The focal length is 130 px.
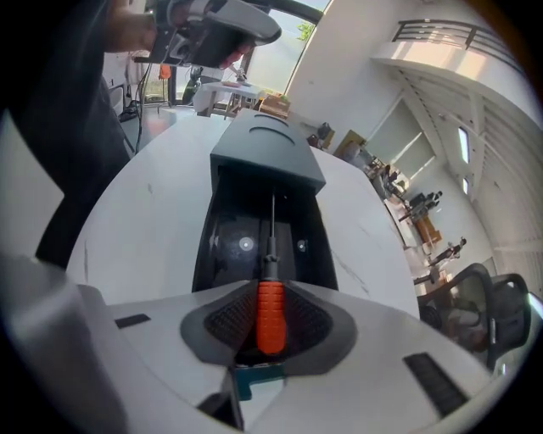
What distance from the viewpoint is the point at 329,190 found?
1.007 ft

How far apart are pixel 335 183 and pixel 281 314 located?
0.35 m

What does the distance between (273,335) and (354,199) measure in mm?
368

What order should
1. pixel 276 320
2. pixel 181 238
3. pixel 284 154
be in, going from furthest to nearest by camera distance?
pixel 284 154
pixel 181 238
pixel 276 320

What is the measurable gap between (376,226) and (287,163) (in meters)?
0.32

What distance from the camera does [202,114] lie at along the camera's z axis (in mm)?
1264

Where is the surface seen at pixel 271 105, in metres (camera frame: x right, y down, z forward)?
(-0.022, -2.035, 1.898)

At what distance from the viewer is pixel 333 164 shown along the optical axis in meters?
0.41

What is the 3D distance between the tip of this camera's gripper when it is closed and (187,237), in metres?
0.12

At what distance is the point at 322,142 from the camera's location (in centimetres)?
279.8

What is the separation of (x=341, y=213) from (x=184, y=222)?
0.30 meters

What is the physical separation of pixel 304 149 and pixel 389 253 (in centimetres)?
33.8

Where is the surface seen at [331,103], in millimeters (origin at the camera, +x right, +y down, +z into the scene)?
(1252, -2439, 2076)

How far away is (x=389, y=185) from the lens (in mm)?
3785

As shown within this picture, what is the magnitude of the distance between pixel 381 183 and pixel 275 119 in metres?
4.92

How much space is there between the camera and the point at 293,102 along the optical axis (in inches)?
83.60

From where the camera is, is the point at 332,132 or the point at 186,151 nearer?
the point at 186,151

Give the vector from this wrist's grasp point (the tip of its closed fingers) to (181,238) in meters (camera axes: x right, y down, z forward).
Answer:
(-0.112, -0.025, 0.038)

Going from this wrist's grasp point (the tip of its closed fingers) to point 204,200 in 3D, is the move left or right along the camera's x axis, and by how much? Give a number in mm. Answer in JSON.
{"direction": "left", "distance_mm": 102}

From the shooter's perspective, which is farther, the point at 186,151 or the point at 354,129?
the point at 354,129

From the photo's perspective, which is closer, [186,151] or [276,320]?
[276,320]

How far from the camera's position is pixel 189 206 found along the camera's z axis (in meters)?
0.17

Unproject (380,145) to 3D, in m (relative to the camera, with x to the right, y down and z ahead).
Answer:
(3.166, -2.115, 2.817)

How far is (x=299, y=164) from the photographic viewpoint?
0.18m

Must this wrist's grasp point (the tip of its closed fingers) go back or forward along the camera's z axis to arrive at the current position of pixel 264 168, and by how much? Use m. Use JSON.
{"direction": "forward", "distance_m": 0.044}

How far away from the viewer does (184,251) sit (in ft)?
0.45

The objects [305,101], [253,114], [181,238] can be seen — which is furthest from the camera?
[305,101]
